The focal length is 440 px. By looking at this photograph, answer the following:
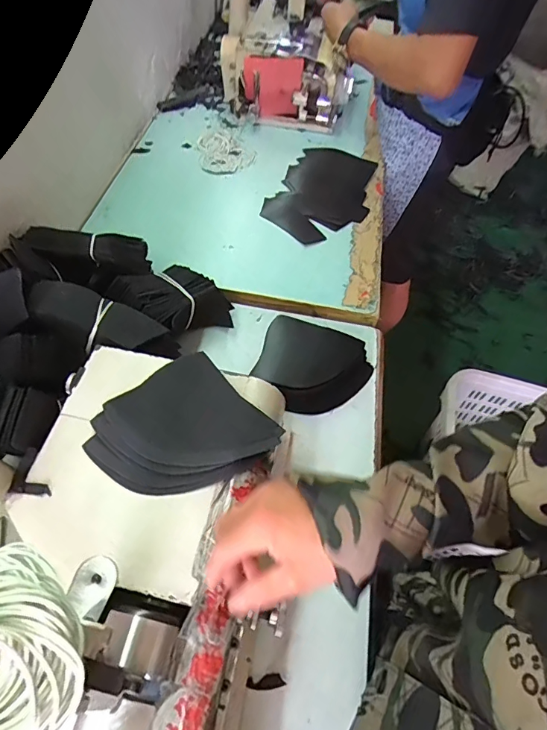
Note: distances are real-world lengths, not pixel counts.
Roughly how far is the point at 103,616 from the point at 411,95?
0.883 meters

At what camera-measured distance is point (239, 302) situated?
0.718m

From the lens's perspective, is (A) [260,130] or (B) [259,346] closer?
(B) [259,346]

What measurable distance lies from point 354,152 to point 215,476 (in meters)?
0.807

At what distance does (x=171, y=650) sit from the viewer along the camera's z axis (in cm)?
34.2

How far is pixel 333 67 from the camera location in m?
0.865

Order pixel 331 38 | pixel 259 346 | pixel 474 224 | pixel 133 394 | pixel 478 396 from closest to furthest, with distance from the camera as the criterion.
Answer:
1. pixel 133 394
2. pixel 259 346
3. pixel 331 38
4. pixel 478 396
5. pixel 474 224

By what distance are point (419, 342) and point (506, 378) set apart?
491 mm

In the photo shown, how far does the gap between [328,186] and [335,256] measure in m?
0.183

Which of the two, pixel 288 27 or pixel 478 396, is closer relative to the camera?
pixel 288 27

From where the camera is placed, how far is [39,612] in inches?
6.99

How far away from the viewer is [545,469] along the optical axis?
0.317 m

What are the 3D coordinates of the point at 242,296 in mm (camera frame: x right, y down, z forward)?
(-50, -111, 713)

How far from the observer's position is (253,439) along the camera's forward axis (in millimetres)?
425

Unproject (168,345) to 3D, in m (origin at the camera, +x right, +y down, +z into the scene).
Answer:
(-0.133, -0.025, 0.552)

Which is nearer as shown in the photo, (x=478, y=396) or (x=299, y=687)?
(x=299, y=687)

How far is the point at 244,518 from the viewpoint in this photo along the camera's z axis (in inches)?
12.42

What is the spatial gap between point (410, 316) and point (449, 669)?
4.782 feet

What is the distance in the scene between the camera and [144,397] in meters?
0.440

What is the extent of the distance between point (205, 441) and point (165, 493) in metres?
0.058

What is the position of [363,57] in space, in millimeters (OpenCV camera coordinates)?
(163, -560, 793)

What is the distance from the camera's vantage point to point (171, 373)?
458 millimetres

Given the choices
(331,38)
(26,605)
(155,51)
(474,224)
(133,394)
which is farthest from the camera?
(474,224)
